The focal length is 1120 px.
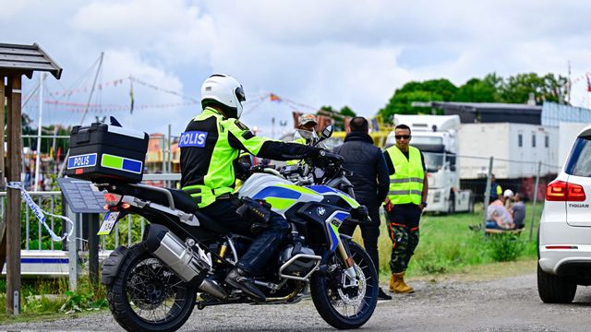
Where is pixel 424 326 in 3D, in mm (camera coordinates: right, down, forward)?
(1035, 1287, 8969)

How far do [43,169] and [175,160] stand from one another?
3.30m

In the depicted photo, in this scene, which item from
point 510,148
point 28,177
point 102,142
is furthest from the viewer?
point 510,148

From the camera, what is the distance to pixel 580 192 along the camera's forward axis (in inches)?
400

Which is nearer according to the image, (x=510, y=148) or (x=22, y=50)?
(x=22, y=50)

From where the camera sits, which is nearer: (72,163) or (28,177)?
(72,163)

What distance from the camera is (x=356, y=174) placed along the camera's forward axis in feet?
38.0

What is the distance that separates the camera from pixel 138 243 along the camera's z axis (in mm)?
7742

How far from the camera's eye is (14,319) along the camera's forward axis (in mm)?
9781

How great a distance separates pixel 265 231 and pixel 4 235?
10.7ft

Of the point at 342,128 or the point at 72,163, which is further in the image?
the point at 342,128

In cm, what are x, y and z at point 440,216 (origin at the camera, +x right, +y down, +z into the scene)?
(338, 117, 2592)

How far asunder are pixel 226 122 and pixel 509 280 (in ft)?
22.6

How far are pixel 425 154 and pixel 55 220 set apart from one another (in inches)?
814

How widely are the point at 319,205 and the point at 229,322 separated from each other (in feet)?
4.57

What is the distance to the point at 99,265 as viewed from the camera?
11531 mm

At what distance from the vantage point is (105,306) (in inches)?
423

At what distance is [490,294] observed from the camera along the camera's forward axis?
12.1m

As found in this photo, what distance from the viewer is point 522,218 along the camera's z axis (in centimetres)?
2242

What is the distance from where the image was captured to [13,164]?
10.1 metres

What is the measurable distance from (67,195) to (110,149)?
11.6ft

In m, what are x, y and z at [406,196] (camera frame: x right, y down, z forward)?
(1.23, 0.34, 12.30)

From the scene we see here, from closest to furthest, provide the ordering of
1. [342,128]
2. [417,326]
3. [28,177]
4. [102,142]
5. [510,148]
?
[102,142] → [417,326] → [28,177] → [510,148] → [342,128]
